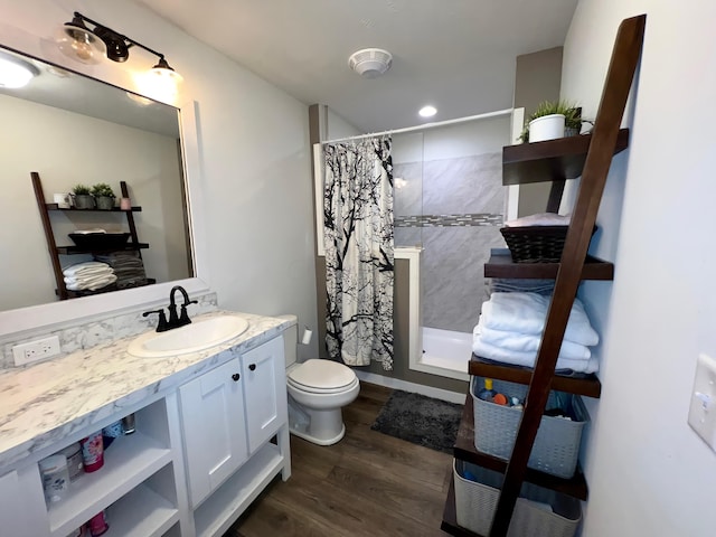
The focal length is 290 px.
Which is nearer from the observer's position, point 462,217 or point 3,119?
point 3,119

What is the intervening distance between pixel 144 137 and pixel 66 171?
1.29ft

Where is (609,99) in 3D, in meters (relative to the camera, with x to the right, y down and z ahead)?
(0.61, -0.41, 0.71)

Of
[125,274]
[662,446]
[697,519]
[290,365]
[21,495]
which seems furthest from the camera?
[290,365]

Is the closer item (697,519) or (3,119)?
(697,519)

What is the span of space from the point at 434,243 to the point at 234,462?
2.53 meters

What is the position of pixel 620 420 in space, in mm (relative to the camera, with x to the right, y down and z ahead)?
(637, 368, 705)

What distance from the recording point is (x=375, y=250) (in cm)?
232

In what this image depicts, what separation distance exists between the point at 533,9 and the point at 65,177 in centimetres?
220

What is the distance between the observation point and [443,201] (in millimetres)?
3004

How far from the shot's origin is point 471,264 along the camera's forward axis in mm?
2973

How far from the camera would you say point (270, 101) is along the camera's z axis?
81.7 inches

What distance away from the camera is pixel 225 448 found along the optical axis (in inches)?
49.5

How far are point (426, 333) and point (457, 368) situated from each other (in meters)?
0.90

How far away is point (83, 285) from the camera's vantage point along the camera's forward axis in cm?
124

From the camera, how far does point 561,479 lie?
35.7 inches

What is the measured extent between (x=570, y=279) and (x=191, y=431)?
1368 mm

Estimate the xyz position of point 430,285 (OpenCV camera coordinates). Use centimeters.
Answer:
(79, 19, 318)

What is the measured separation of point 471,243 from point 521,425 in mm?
2358

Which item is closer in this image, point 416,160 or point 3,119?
point 3,119

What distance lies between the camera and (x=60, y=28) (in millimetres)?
1110

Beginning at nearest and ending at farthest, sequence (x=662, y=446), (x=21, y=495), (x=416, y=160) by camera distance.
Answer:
(x=662, y=446) < (x=21, y=495) < (x=416, y=160)

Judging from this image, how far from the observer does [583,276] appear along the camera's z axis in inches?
30.2
